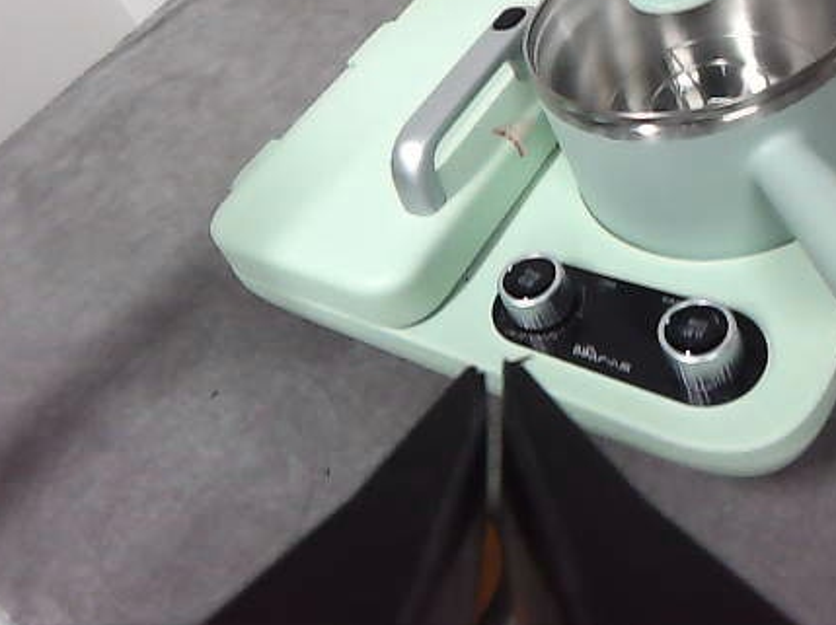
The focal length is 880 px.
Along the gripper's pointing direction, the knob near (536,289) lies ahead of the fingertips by 265 mm.
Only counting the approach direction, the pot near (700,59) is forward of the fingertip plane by 305 mm.
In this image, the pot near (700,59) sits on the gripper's right.
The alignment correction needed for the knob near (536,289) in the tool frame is 22 mm to the right and 125 mm down.
